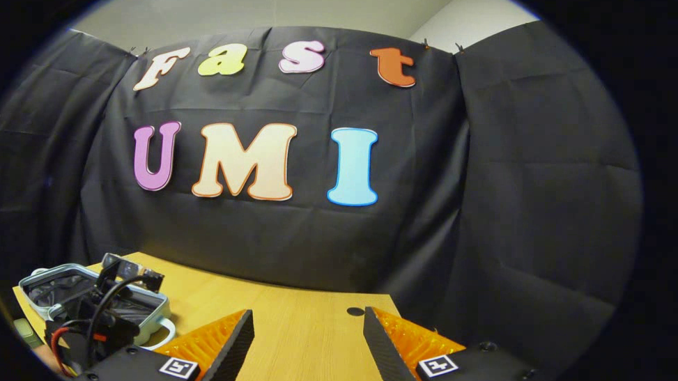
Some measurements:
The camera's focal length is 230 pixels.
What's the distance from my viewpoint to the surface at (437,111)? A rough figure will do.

34 in

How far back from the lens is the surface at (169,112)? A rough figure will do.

28 in

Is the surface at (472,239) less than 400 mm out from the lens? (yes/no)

no

